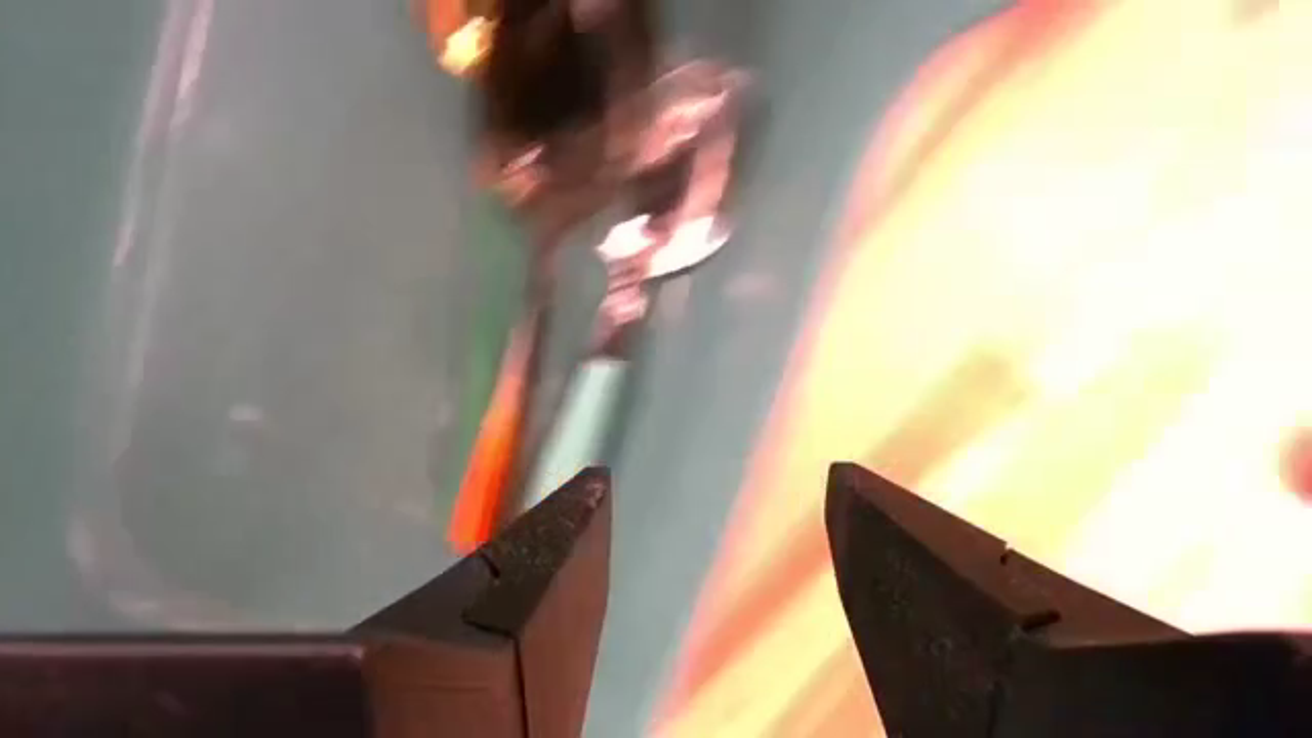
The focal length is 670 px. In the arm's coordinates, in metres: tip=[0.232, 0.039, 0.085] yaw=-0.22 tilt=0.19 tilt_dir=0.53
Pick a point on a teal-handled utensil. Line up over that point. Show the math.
Teal-handled utensil: at (595, 400)
Where the gripper would land: (649, 363)
Error right in the image ≈ -0.017 m
Error up in the image ≈ -0.011 m
Image right, in the arm's axes = (cos(yaw), sin(yaw)) = (cos(-0.22), sin(-0.22)) = (0.976, -0.218)
Image up, in the arm's axes = (-sin(yaw), cos(yaw)) = (0.218, 0.976)
Move = error right × image right + error up × image up = -0.017 × (0.976, -0.218) + (-0.011) × (0.218, 0.976) = (-0.019, -0.007) m
Goal = tip + move = (0.232, 0.039) + (-0.019, -0.007) = (0.213, 0.032) m
Length of the move = √((-0.019)² + (-0.007)²) = 0.02025 m
Already lined up (within 0.02 m)? 0.02025 ≥ 0.02, so no
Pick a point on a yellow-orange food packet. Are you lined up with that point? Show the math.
Yellow-orange food packet: at (1026, 308)
Where the gripper would land: (649, 363)
Error right in the image ≈ 0.130 m
Error up in the image ≈ 0.015 m
Image right, in the arm's axes = (cos(yaw), sin(yaw)) = (cos(-0.22), sin(-0.22)) = (0.976, -0.218)
Image up, in the arm's axes = (-sin(yaw), cos(yaw)) = (0.218, 0.976)
Move = error right × image right + error up × image up = 0.130 × (0.976, -0.218) + 0.015 × (0.218, 0.976) = (0.130, -0.014) m
Goal = tip + move = (0.232, 0.039) + (0.130, -0.014) = (0.362, 0.025) m
Length of the move = √(0.130² + (-0.014)²) = 0.131 m
Lined up (within 0.02 m)? 0.131 ≥ 0.02, so no
